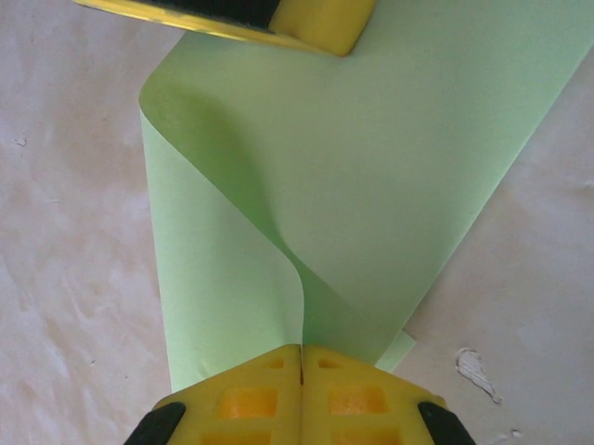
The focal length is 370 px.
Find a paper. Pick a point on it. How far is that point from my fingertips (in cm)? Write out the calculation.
Where the fingertips would meet: at (299, 364), depth: about 9.3 cm
Paper: at (335, 175), depth: about 9.4 cm
Ahead = object depth - fingertip depth = 9.4 - 9.3 = 0.1 cm
Right of the fingertips: about 0.9 cm
Down from the fingertips: about -4.8 cm
Total distance = sqrt(ahead^2 + right^2 + down^2) = sqrt(0.1^2 + 0.9^2 + (-4.8)^2) = 4.9 cm
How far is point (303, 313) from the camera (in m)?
0.10
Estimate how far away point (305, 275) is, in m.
0.10
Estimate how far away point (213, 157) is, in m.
0.11
